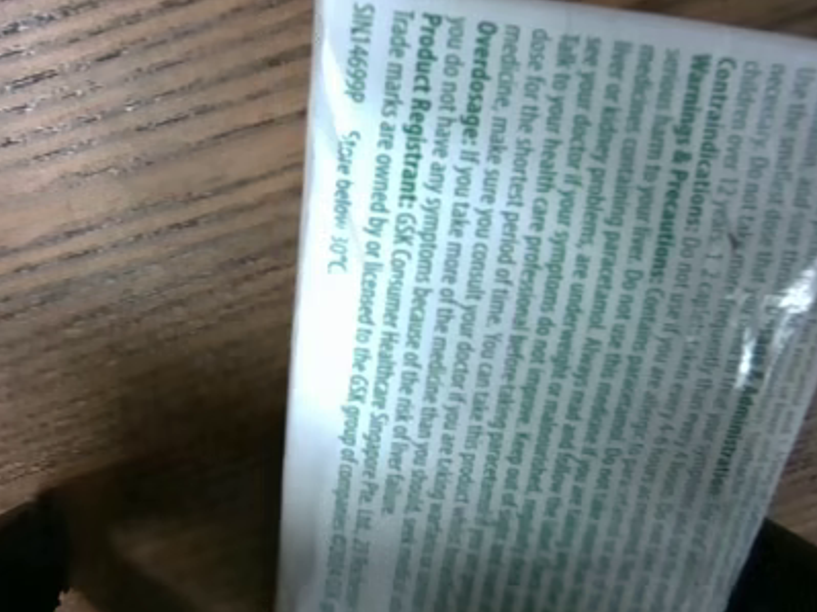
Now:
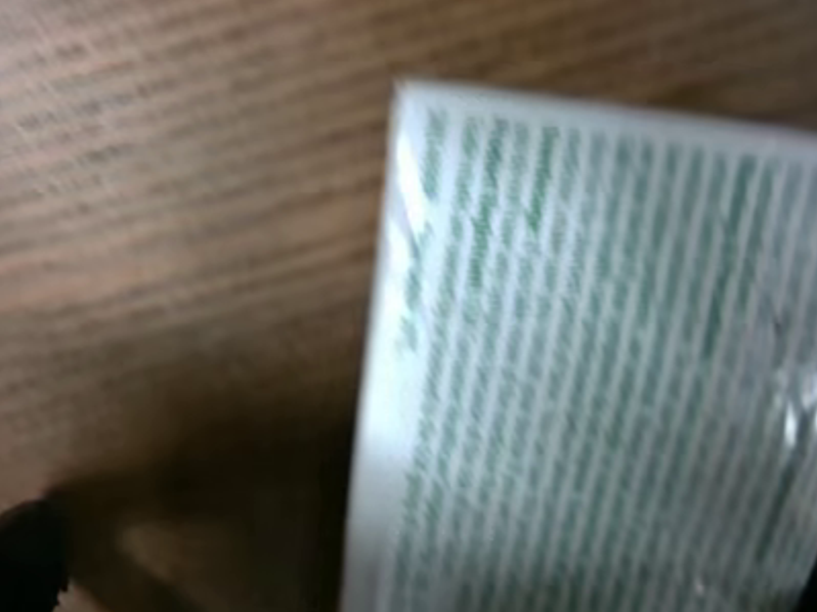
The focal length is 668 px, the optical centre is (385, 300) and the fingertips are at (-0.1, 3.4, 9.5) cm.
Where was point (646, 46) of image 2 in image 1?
out of view
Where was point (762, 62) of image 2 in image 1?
out of view
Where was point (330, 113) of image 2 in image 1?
[267, 33]
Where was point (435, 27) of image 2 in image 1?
out of view
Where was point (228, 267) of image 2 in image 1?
[166, 203]
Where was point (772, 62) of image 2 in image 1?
out of view
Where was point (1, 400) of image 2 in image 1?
out of view
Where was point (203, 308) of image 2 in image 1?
[142, 247]
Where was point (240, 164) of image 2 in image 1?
[173, 91]
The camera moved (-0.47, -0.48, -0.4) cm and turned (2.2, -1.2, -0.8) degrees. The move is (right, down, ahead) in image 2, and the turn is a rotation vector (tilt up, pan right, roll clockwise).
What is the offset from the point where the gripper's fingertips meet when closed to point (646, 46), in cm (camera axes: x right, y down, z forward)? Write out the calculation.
Match in image 1: out of view, so can't triangulate
Estimated depth ~ 7.7 cm
Right of the camera = (x - centre x) * depth / focal length = (646 - 385) * 7.7 / 668 = 3.0 cm
Down from the camera = (y - centre y) * depth / focal length = (46 - 300) * 7.7 / 668 = -2.9 cm
Offset = (right, down, depth) - fingertips = (3.0, -2.9, 7.7) - (-0.1, 3.4, 9.5) = (3.1, -6.3, -1.8) cm
Between the fingers? no
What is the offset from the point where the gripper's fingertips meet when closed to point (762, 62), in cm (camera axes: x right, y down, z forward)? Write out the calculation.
Match in image 1: out of view, so can't triangulate
Estimated depth ~ 7.8 cm
Right of the camera = (x - centre x) * depth / focal length = (762 - 385) * 7.8 / 668 = 4.4 cm
Down from the camera = (y - centre y) * depth / focal length = (62 - 300) * 7.8 / 668 = -2.8 cm
Offset = (right, down, depth) - fingertips = (4.4, -2.8, 7.8) - (-0.1, 3.4, 9.5) = (4.5, -6.2, -1.7) cm
Between the fingers? no
